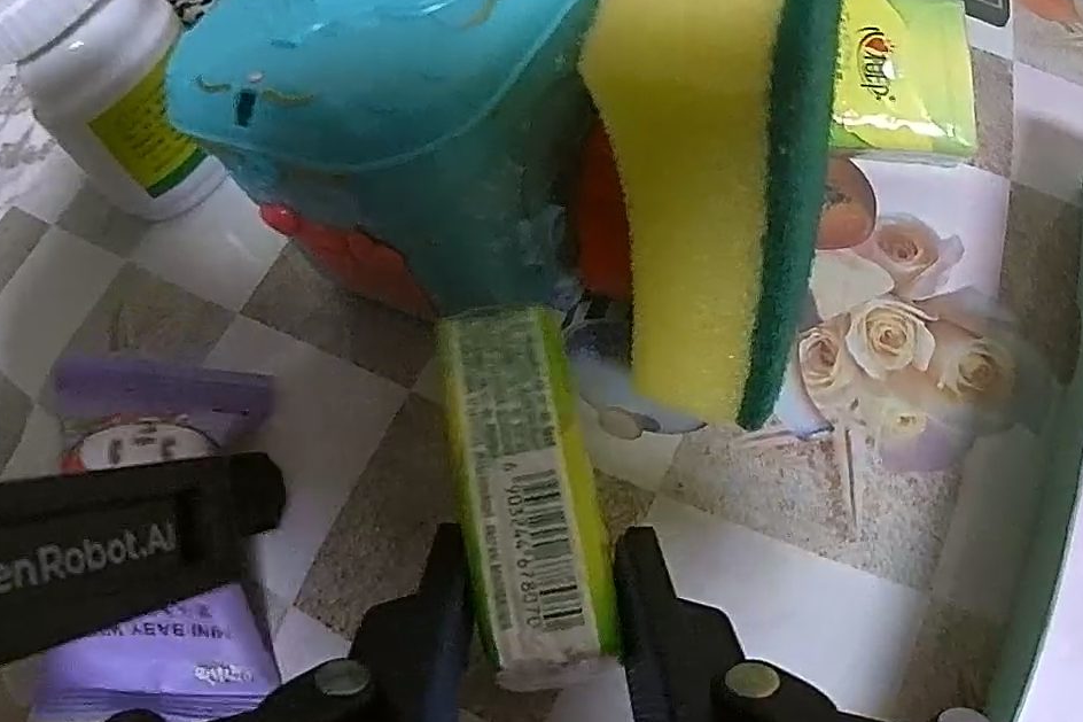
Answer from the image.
Query: Check whether the green tissue pack measures more than 4.7 centimeters from side to side. (Y/N)
Result: N
Query: How far does the teal toy box lie from the point of view of this shot? (Unit: centimetres) Use a full sentence.
Result: The z-distance from the camera to the teal toy box is 10.5 centimeters.
Query: Given the yellow-and-green sponge and the green-rimmed white tray, return the one closer to the camera. Use a full sentence.
Result: Between the yellow-and-green sponge and the green-rimmed white tray, the one more in the foreground is the yellow-and-green sponge.
Query: Range to the green tissue pack? (Unit: centimetres) Use a full sentence.
Result: Relative to the camera, the green tissue pack sits at a depth of 10.9 centimeters.
